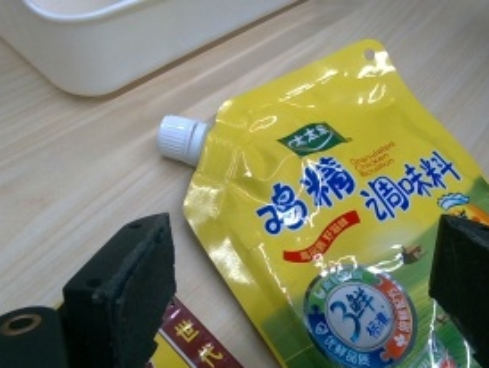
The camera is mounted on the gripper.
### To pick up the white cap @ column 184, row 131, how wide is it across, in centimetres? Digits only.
2.0

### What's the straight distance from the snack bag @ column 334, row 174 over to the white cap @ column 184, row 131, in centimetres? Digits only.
7.1

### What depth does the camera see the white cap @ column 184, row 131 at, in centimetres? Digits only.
17.6

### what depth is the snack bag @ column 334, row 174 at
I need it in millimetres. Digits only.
177

